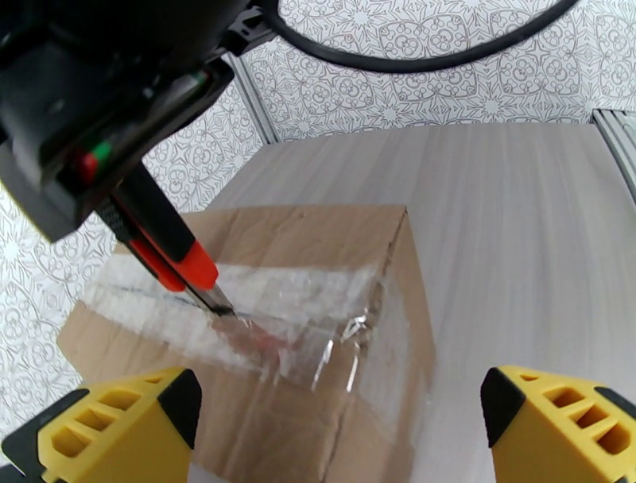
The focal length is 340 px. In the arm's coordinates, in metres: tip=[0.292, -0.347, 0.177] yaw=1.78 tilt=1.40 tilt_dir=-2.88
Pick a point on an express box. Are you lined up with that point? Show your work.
Express box: at (318, 262)
Spot straight below the gripper: (403, 465)
Error right in the image ≈ -0.012 m
Error up in the image ≈ 0.071 m
Image right, in the arm's axes = (cos(yaw), sin(yaw)) = (cos(1.78), sin(1.78)) = (-0.208, 0.978)
Image up, in the arm's axes = (-sin(yaw), cos(yaw)) = (-0.978, -0.208)
Move = error right × image right + error up × image up = -0.012 × (-0.208, 0.978) + 0.071 × (-0.978, -0.208) = (-0.067, -0.027) m
Target = tip + move = (0.292, -0.347) + (-0.067, -0.027) = (0.225, -0.374) m
Length of the move = √((-0.067)² + (-0.027)²) = 0.072 m
Lined up (within 0.02 m)? 0.072 ≥ 0.02, so no
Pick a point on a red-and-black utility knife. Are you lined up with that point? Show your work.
Red-and-black utility knife: at (170, 258)
Spot straight below the gripper: (403, 465)
Error right in the image ≈ -0.055 m
Error up in the image ≈ 0.043 m
Image right, in the arm's axes = (cos(yaw), sin(yaw)) = (cos(1.78), sin(1.78)) = (-0.208, 0.978)
Image up, in the arm's axes = (-sin(yaw), cos(yaw)) = (-0.978, -0.208)
Move = error right × image right + error up × image up = -0.055 × (-0.208, 0.978) + 0.043 × (-0.978, -0.208) = (-0.031, -0.063) m
Target = tip + move = (0.292, -0.347) + (-0.031, -0.063) = (0.261, -0.410) m
Length of the move = √((-0.031)² + (-0.063)²) = 0.070 m
Lined up (within 0.02 m)? 0.070 ≥ 0.02, so no
